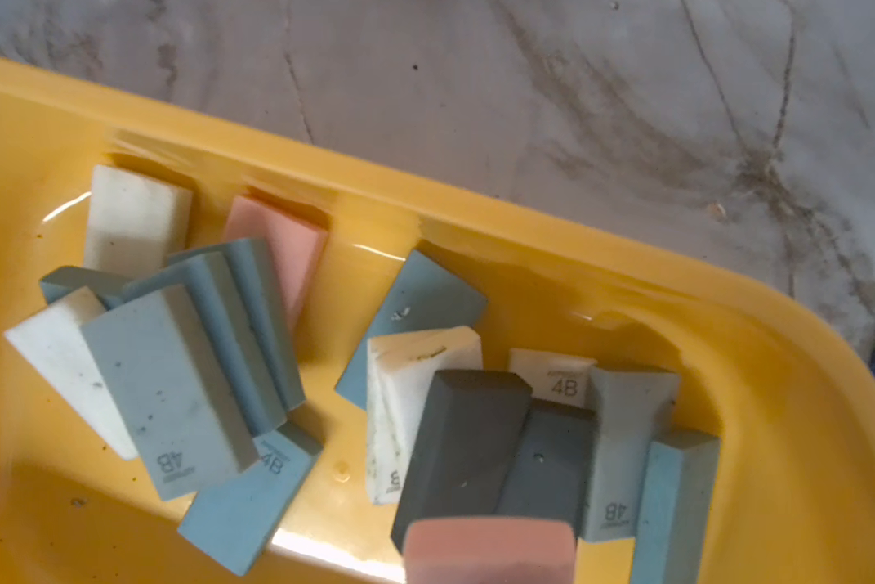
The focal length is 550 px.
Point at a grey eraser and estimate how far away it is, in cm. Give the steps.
Position in the image: (147, 341)
Edge pixels: (122, 415), (221, 371)
Size in pixels = √((221 − 122)² + (415 − 371)²) = 108 px
Real size ≈ 2.5 cm
Depth = focal length × real size ÷ size in pixels = 550 × 2.5 ÷ 108 = 12.7 cm
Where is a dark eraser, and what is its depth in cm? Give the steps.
Position in the image: (479, 402)
Edge pixels: (414, 449), (506, 476)
Size in pixels = √((506 − 414)² + (476 − 449)²) = 96 px
Real size ≈ 2.3 cm
Depth = focal length × real size ÷ size in pixels = 550 × 2.3 ÷ 96 = 13.2 cm
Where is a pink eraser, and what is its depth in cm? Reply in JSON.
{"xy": [490, 569], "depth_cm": 8.0}
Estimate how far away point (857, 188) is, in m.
0.15
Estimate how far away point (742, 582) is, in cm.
14.3
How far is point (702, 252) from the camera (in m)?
0.15
